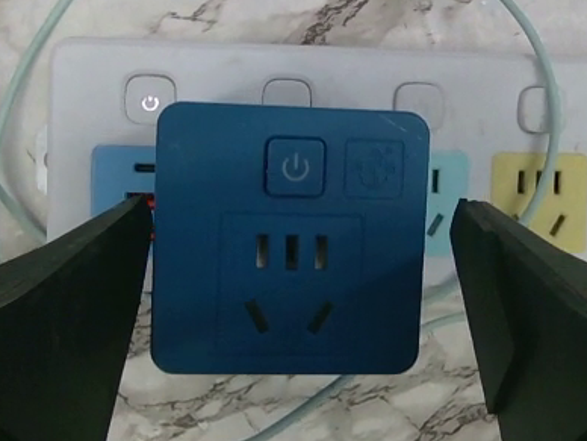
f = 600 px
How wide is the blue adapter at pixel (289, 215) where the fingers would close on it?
It measures about 2.2 inches.
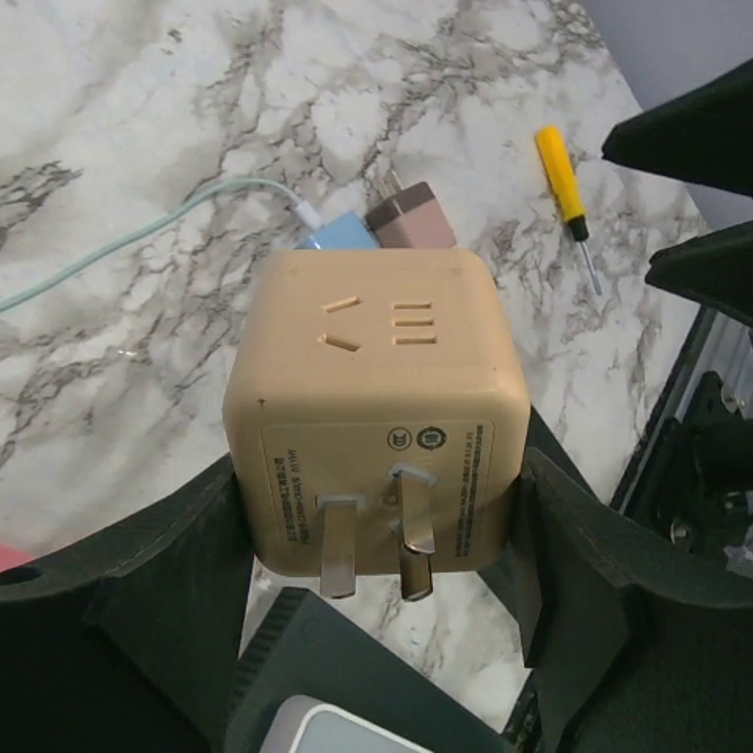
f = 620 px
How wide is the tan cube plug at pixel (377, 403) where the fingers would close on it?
It measures about 2.1 inches.
